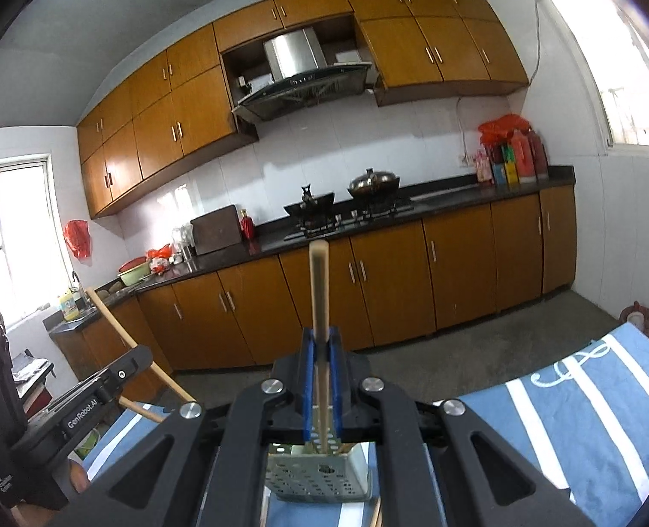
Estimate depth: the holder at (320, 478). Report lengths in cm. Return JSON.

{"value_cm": 20.5}

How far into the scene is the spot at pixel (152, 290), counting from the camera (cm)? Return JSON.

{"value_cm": 147.7}

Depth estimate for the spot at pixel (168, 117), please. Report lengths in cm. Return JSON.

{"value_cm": 134.0}

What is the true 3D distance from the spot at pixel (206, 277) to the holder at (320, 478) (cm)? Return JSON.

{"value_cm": 138.4}

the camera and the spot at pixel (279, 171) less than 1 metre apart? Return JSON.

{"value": false}

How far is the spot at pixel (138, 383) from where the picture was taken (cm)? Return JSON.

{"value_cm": 129.6}

